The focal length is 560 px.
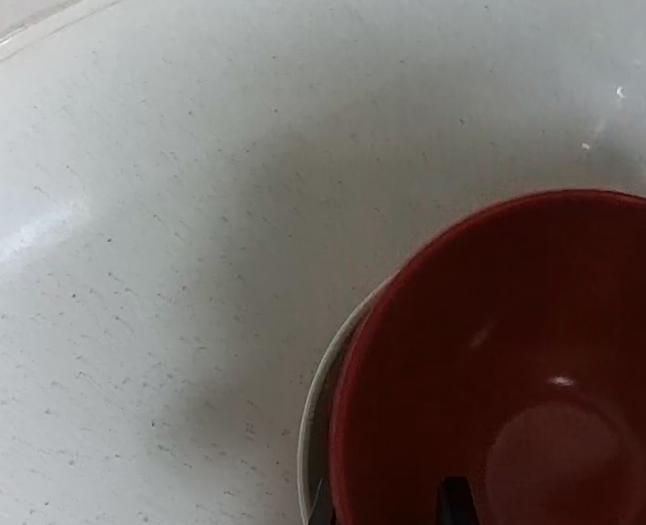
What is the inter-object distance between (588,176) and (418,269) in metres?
0.17

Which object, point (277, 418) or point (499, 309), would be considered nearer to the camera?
point (499, 309)

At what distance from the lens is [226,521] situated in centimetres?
17.4

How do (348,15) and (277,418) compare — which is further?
(348,15)

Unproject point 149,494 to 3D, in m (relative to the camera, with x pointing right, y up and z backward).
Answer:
(-0.063, -0.079, -0.179)

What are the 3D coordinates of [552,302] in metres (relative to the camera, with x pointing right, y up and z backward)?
(0.061, -0.010, -0.141)

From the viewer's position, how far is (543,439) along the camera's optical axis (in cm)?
14.7

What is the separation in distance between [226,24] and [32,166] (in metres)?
0.14

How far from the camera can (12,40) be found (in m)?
0.33

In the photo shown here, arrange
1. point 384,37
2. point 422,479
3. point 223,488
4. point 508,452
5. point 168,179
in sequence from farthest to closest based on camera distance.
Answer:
point 384,37
point 168,179
point 223,488
point 508,452
point 422,479

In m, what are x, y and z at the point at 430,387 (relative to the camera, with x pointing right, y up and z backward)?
(0.027, -0.031, -0.134)

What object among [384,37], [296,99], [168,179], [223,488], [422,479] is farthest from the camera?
[384,37]

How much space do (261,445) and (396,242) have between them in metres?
0.10

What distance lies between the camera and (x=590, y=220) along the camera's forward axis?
12.7cm

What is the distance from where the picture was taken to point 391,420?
11.9 cm

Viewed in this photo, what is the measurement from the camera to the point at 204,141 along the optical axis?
10.33 inches

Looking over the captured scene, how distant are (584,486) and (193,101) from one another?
249 millimetres

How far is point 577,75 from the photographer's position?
0.29 metres

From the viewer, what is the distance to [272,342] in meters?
0.21

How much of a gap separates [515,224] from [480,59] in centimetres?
20.2

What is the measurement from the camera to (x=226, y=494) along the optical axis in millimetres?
179

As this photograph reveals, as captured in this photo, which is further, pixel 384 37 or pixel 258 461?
pixel 384 37

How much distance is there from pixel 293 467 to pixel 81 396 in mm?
88
